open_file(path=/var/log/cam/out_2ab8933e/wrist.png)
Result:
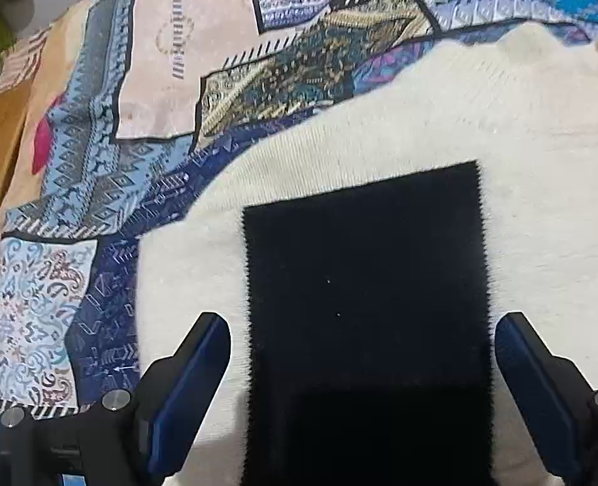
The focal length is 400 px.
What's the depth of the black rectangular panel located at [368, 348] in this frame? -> Along the camera's viewing axis, the black rectangular panel located at [368, 348] is 5.6 in out.
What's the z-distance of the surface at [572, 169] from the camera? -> The camera is separated from the surface at [572, 169] by 5.7 in.
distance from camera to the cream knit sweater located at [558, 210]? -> Relative to the camera, the cream knit sweater located at [558, 210] sits at a depth of 5.4 in.
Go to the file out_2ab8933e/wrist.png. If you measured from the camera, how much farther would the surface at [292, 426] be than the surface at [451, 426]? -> The depth offset of the surface at [292, 426] relative to the surface at [451, 426] is 0.9 in.
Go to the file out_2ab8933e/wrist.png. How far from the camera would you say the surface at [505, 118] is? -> The surface at [505, 118] has a depth from the camera of 6.7 in.
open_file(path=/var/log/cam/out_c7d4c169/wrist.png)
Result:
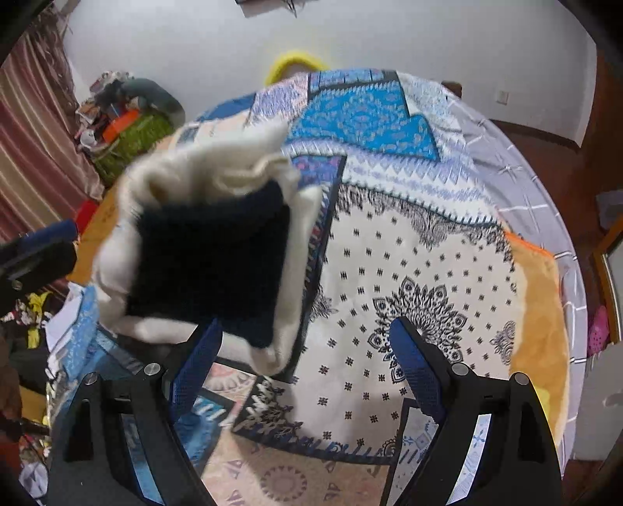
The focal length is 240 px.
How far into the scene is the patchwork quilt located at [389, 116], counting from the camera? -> The patchwork quilt located at [389, 116] is at a depth of 14.9 in.
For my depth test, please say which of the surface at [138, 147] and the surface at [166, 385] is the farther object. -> In this photo, of the surface at [138, 147] and the surface at [166, 385], the more distant one is the surface at [138, 147].
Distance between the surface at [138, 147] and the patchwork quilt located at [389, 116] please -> As the crow flies, the surface at [138, 147] to the patchwork quilt located at [389, 116] is 59.4 in.
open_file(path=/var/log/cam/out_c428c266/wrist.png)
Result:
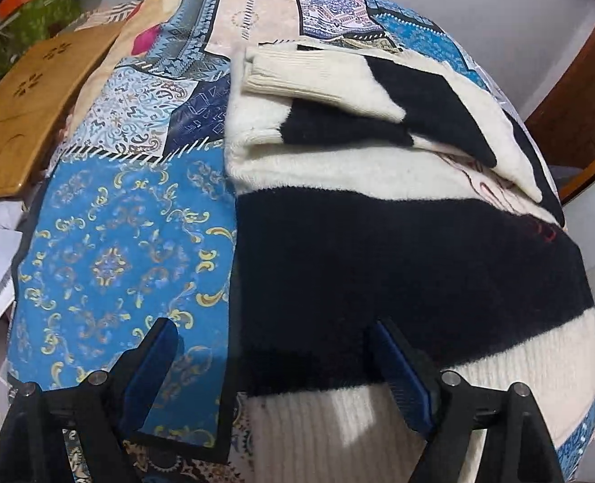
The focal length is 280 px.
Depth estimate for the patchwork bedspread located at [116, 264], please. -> The image puts the patchwork bedspread located at [116, 264] at a depth of 6.2 in.
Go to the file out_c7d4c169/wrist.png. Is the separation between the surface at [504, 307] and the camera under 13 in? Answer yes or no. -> Yes.
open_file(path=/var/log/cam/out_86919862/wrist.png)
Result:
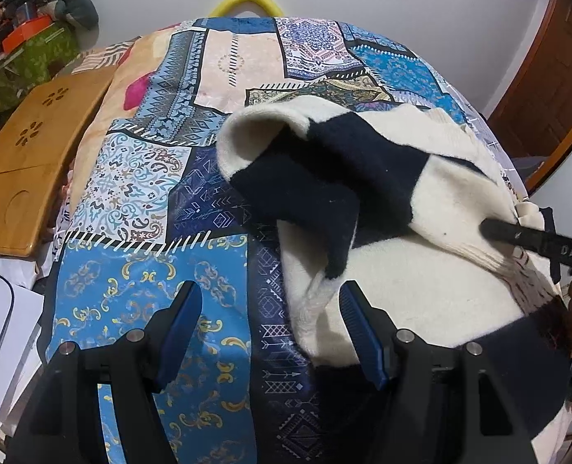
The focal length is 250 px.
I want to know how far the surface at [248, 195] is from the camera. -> The distance between the lens and the surface at [248, 195] is 6.4 in.
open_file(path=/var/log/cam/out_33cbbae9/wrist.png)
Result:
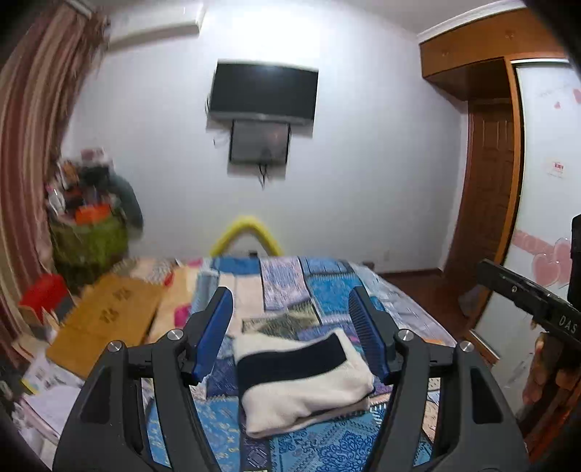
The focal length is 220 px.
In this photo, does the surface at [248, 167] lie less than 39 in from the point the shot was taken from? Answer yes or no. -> No.
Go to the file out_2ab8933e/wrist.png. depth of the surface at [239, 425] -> Relative to the camera, the surface at [239, 425] sits at a depth of 5.9 in.
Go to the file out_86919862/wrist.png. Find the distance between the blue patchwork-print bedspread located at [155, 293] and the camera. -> The depth of the blue patchwork-print bedspread located at [155, 293] is 7.1 in.
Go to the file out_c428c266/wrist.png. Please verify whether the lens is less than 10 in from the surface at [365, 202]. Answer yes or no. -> Yes.
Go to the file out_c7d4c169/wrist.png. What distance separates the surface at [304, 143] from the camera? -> Along the camera's viewing axis, the surface at [304, 143] is 12.8 in out.
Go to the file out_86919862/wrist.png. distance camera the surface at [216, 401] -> Seen from the camera, the surface at [216, 401] lies at a depth of 5.0 in.
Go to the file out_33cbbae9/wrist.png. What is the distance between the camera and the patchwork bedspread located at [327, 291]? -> The depth at the patchwork bedspread located at [327, 291] is 31.9 in.
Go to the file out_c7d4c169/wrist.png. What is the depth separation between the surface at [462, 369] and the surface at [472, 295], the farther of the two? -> The depth of the surface at [472, 295] minus the depth of the surface at [462, 369] comes out to 5.4 in.
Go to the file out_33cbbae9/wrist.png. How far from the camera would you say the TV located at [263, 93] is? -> Along the camera's viewing axis, the TV located at [263, 93] is 51.3 in out.
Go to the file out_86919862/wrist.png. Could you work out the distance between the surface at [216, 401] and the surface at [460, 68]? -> In the real scene, the surface at [216, 401] and the surface at [460, 68] are separated by 87.7 in, point to point.
